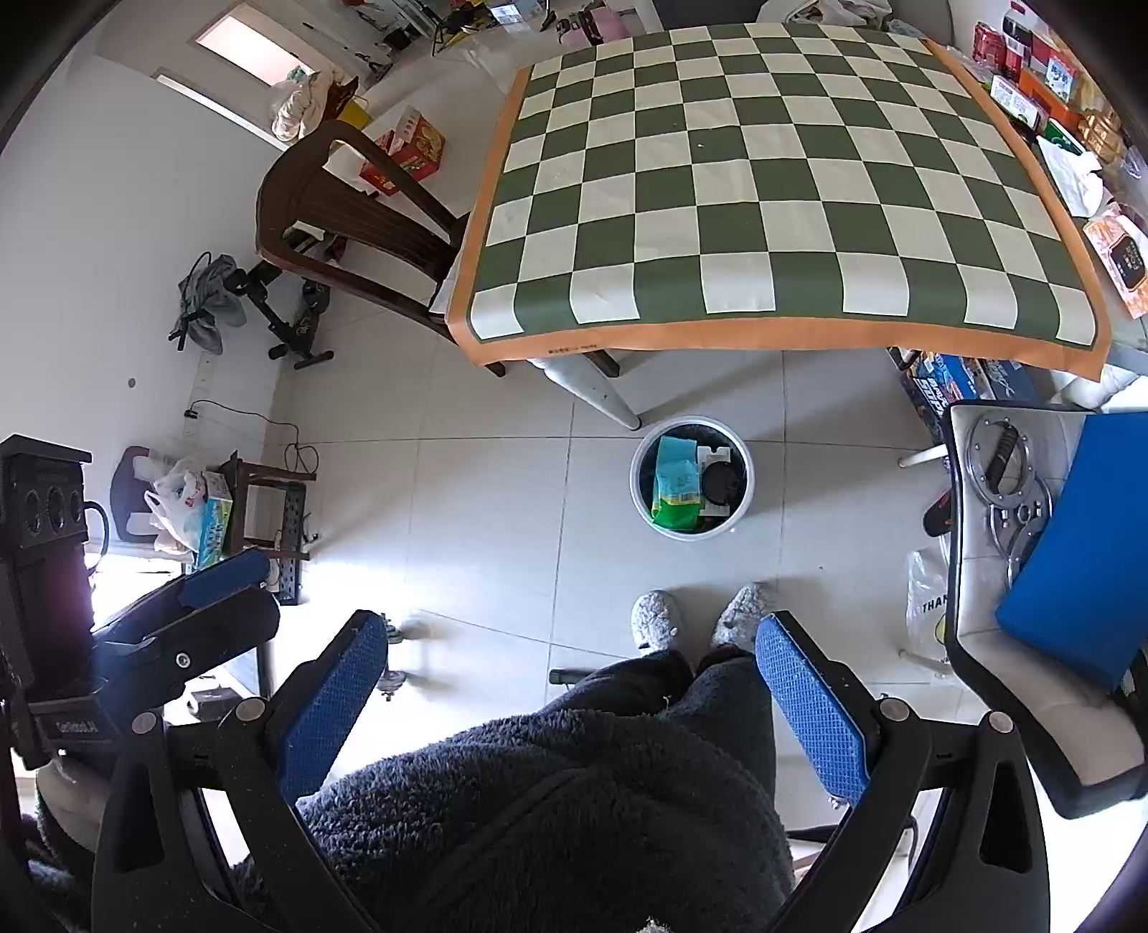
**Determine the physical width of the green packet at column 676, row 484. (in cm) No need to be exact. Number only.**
9

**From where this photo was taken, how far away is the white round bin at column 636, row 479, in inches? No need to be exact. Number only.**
35

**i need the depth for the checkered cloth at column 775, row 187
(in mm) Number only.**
390

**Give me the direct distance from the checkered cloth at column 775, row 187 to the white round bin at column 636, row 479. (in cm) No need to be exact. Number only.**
62

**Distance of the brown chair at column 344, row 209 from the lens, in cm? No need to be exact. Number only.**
75

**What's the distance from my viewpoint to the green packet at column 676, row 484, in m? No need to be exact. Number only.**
0.86

